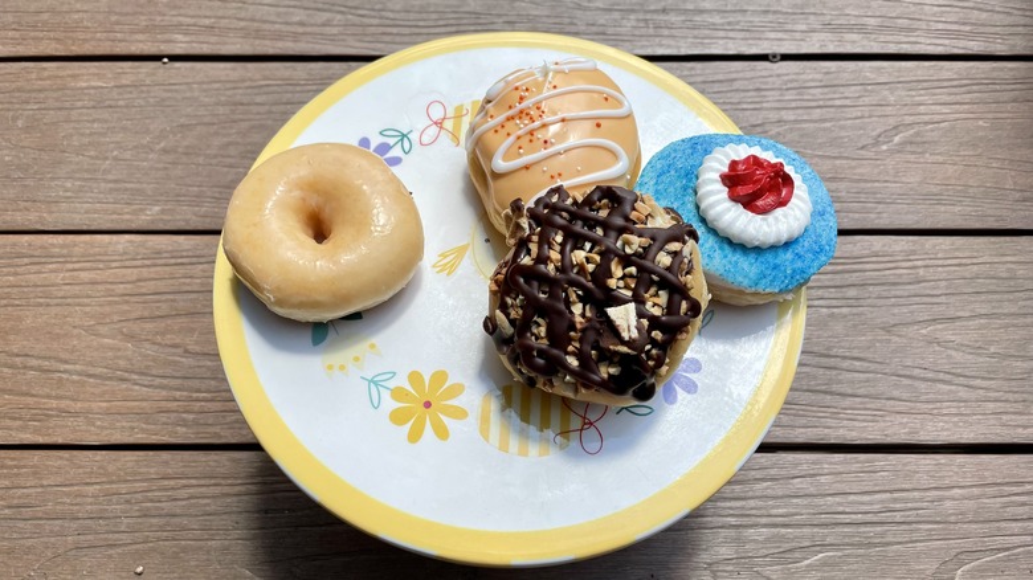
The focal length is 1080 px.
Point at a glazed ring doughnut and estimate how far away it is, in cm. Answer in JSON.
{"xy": [323, 233], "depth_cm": 51.4}
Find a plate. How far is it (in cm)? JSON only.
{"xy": [448, 363], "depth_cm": 49.4}
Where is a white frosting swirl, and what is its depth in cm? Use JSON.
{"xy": [740, 216], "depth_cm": 48.2}
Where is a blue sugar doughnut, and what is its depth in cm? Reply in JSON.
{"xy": [723, 250], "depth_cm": 48.5}
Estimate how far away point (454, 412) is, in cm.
48.4
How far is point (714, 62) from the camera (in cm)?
64.3
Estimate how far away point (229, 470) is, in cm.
55.6
